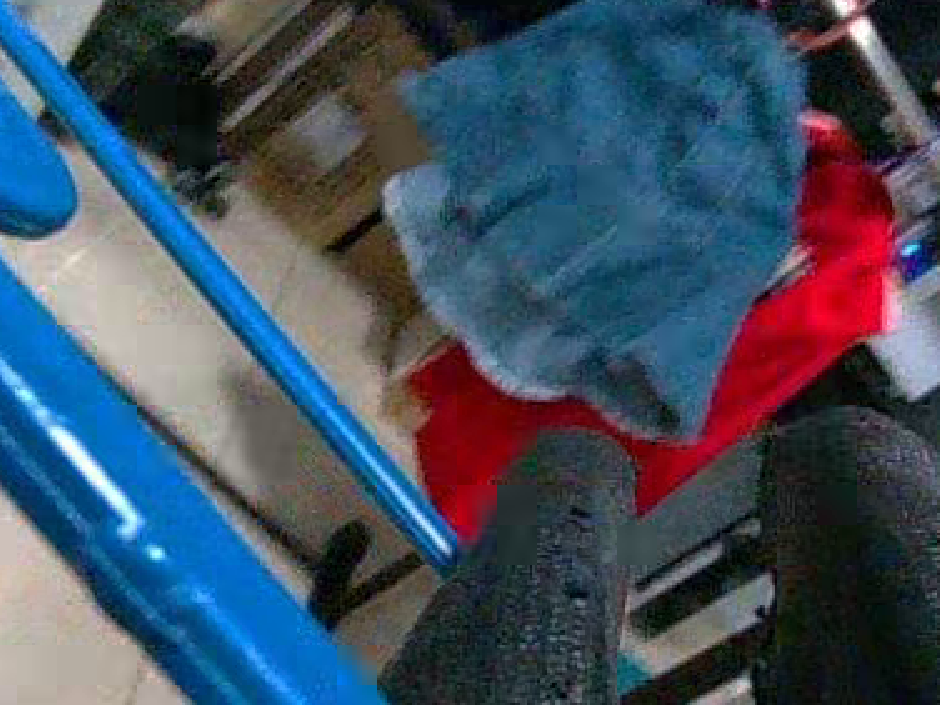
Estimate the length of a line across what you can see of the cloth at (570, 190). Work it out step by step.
Actual span ≈ 34.1 cm
Edges: (437, 157), (789, 245)
Span in the image = √((789 − 437)² + (245 − 157)²) = 363 px
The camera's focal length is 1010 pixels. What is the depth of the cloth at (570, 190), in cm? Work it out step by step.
Distance = focal length × actual span / span in the image = 1010 × 34.1 / 363 = 94.9 cm
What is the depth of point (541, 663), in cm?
6.4
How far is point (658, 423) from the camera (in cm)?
85.7
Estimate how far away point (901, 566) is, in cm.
6.9
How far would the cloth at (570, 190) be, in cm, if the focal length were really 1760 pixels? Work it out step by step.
Distance = focal length × actual span / span in the image = 1760 × 34.1 / 363 = 165.3 cm
